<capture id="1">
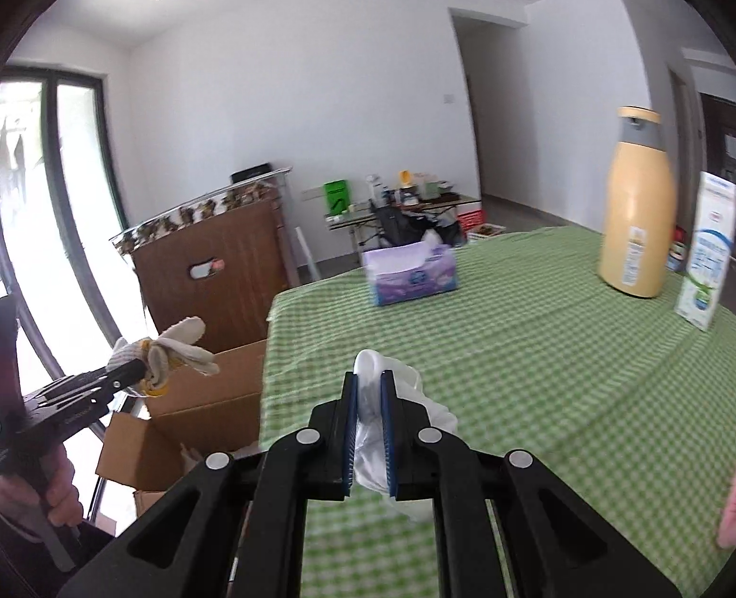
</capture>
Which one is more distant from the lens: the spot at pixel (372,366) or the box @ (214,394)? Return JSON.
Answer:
{"result": "box @ (214,394)"}
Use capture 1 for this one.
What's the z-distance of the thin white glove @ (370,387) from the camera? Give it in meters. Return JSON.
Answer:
{"result_m": 0.113}
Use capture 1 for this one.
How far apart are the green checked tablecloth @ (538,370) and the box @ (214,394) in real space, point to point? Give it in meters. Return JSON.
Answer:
{"result_m": 0.479}
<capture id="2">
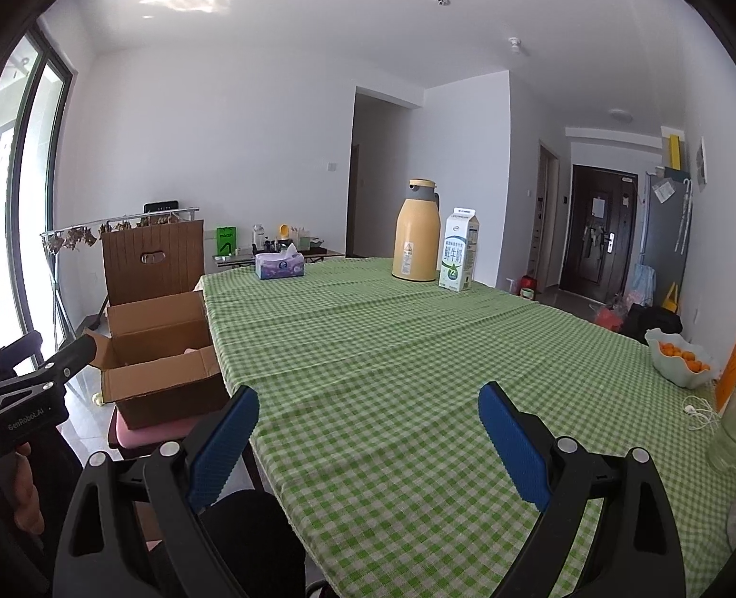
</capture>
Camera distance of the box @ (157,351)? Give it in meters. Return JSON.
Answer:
{"result_m": 0.636}
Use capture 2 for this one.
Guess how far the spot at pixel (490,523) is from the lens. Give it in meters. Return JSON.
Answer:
{"result_m": 0.170}
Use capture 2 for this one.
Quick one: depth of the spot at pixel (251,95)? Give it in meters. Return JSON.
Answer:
{"result_m": 2.207}
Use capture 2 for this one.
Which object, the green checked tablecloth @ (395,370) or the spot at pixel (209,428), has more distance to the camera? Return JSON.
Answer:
{"result": "green checked tablecloth @ (395,370)"}
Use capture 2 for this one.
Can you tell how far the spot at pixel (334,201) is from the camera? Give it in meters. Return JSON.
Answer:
{"result_m": 3.149}
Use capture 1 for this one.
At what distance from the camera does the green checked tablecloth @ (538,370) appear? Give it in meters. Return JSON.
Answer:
{"result_m": 0.278}
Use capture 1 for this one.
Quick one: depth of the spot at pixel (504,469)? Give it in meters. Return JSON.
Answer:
{"result_m": 0.059}
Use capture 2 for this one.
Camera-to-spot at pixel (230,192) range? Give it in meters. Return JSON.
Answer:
{"result_m": 2.440}
